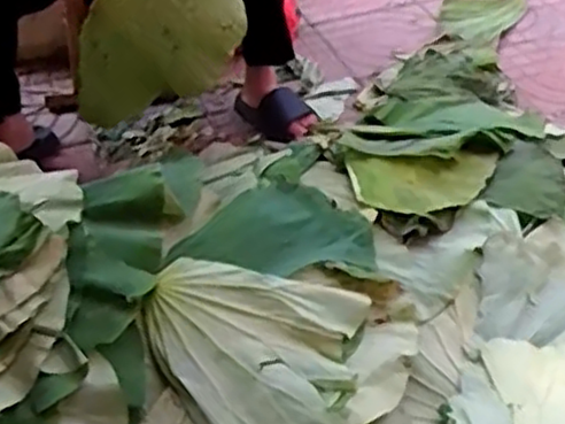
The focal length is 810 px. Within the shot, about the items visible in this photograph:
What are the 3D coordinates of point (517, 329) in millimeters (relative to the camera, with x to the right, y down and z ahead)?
(344, 172, 1184)

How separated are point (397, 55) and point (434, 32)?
0.149m

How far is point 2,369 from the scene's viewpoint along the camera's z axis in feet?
3.294

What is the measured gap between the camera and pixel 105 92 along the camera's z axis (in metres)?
1.537

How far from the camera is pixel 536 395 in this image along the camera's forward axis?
3.432ft

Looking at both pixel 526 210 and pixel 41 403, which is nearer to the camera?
pixel 41 403

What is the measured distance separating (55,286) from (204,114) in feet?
2.621

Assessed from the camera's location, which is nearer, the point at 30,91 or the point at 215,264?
the point at 215,264

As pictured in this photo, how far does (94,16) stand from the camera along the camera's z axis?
134.9cm

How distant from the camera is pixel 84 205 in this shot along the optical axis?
1151 millimetres

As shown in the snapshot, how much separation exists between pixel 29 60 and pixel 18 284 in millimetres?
1040

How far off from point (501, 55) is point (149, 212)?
40.66 inches

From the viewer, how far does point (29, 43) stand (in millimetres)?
1850

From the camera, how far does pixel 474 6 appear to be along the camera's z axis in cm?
206.4

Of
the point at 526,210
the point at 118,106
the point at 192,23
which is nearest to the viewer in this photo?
the point at 526,210

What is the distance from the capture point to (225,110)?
5.854 ft

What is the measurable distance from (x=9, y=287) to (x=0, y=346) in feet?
0.247

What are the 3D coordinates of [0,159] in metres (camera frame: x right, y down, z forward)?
(-0.449, -0.084, 1.290)

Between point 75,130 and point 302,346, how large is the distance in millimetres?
892

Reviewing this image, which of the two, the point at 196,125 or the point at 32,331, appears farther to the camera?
the point at 196,125

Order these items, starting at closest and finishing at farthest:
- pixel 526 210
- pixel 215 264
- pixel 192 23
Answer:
pixel 215 264, pixel 526 210, pixel 192 23

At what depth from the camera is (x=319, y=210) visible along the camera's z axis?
49.71 inches

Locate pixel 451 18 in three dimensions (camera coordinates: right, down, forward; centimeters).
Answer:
(42.2, -48.0, 201.3)
